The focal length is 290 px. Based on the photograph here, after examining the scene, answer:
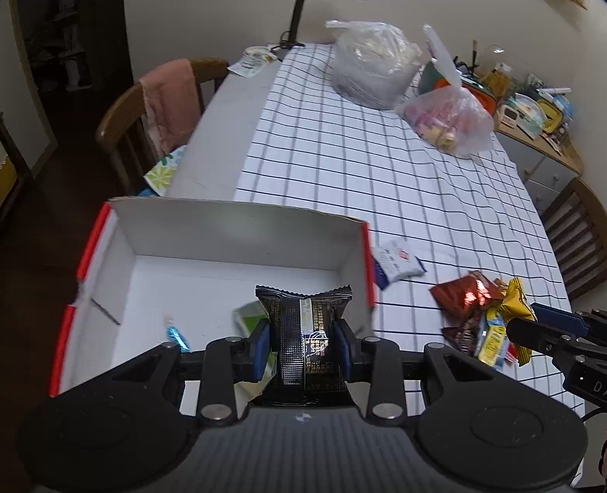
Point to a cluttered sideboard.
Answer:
(536, 109)

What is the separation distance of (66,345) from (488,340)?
47.1 centimetres

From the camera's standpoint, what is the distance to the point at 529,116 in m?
0.711

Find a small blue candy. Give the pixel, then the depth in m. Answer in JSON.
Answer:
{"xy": [174, 335], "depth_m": 0.291}

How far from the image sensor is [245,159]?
463mm

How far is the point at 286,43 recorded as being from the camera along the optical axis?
28.20 inches

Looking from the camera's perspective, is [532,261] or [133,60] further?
[133,60]

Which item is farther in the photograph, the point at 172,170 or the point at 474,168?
the point at 172,170

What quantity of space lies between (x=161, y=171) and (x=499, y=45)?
1237 mm

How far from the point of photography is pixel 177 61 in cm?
59.0

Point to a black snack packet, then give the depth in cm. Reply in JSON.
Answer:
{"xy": [305, 339], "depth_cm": 12.4}

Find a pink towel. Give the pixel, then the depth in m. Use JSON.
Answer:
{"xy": [168, 109], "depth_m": 0.632}

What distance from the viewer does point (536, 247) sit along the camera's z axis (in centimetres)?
48.2

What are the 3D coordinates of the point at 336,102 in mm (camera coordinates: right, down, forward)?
(77, -334, 620)

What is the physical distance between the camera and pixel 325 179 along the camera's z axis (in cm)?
46.9

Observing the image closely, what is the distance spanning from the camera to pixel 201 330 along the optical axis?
0.308 m

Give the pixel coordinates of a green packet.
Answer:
(249, 317)

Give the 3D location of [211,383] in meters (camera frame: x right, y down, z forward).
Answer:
(-0.025, 0.037, 0.070)

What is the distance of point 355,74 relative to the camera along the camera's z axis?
1.916 feet

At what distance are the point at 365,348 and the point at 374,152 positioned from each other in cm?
49.9

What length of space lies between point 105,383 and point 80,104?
2.742m

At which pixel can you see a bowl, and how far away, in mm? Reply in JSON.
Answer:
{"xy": [370, 63], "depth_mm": 551}

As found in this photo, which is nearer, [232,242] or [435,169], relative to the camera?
[232,242]
